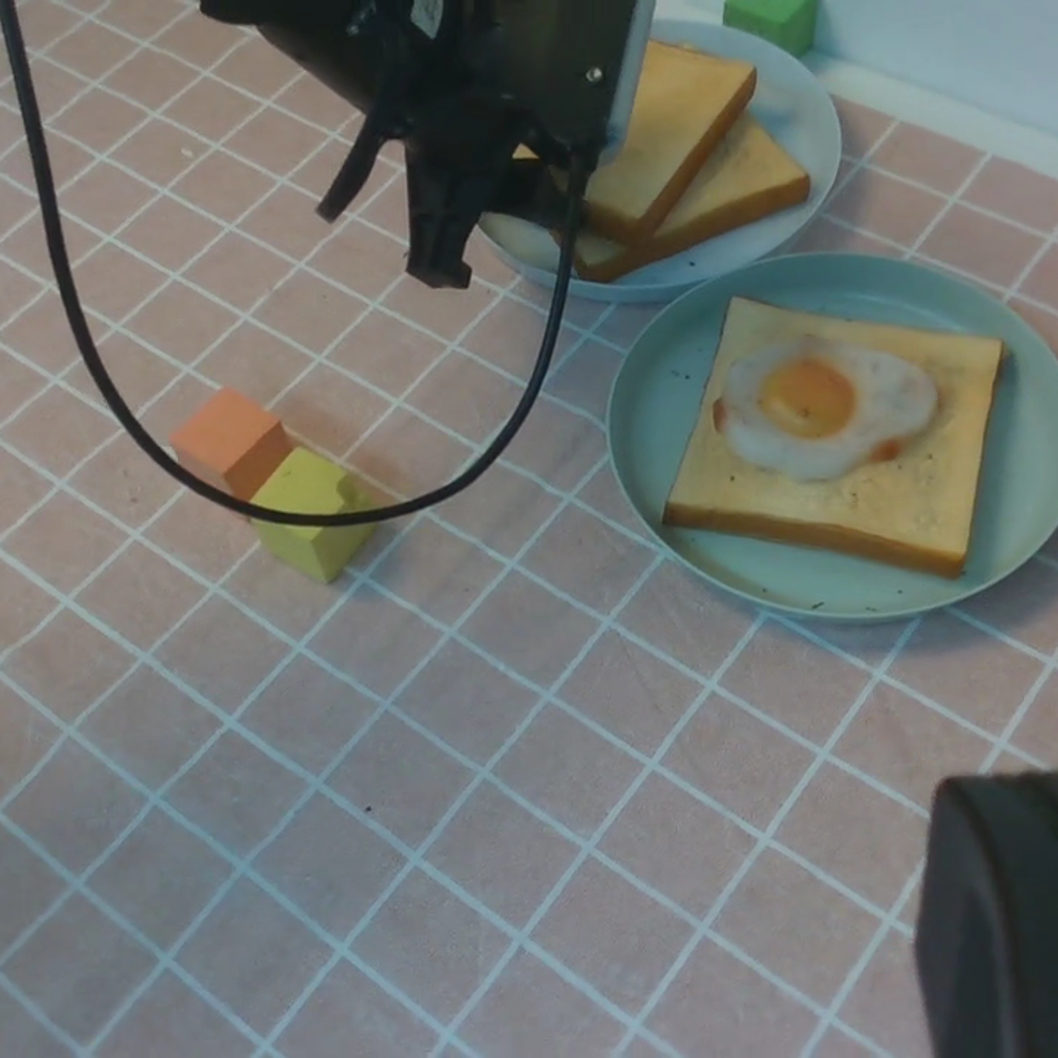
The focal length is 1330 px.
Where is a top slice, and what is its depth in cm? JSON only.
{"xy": [698, 85], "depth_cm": 62.2}
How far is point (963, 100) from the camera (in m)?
0.67
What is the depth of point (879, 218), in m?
0.63
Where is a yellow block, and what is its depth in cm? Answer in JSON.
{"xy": [313, 487], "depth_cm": 53.8}
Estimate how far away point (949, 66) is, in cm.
66.2
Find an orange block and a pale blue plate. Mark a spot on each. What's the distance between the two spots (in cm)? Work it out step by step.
Orange block: at (228, 443), depth ≈ 55.4 cm
Pale blue plate: at (808, 582), depth ≈ 52.7 cm
Difference in the image plane ≈ 24.2 cm
Depth difference = 55.4 − 52.7 = 2.7 cm
Total distance = √(difference in the image plane² + depth difference²) = √(24.2² + 2.7²) = 24.4 cm
